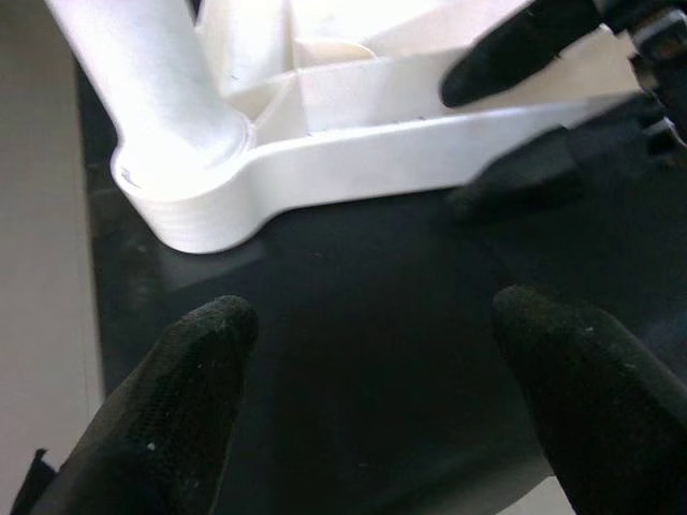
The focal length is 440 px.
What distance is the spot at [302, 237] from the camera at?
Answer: ~0.201 metres
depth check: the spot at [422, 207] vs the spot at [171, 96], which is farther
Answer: the spot at [422, 207]
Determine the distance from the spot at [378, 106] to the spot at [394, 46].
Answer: ~0.064 metres
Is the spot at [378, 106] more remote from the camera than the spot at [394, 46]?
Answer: no
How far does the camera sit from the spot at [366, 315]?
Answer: ~0.176 metres
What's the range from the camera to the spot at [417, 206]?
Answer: ~0.206 metres
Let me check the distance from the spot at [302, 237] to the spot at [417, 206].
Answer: ~0.056 metres
